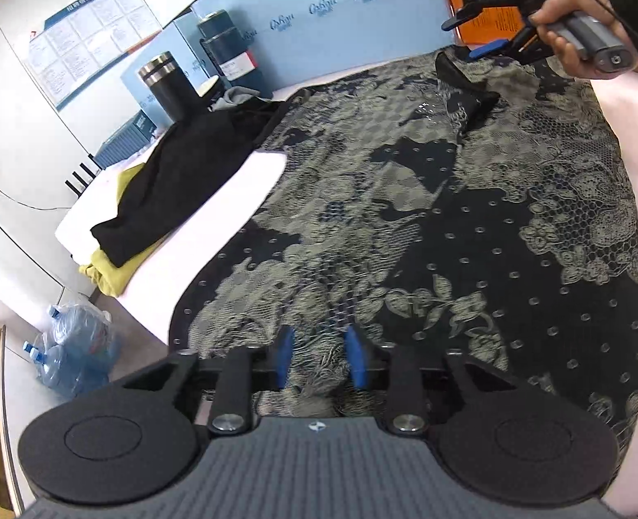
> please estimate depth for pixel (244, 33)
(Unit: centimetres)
49.1
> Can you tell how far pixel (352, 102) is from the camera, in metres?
0.388
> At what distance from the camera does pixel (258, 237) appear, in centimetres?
26.6
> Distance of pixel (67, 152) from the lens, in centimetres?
165.6
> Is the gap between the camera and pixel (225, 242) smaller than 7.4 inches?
No
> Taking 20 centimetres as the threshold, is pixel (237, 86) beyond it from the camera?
Yes
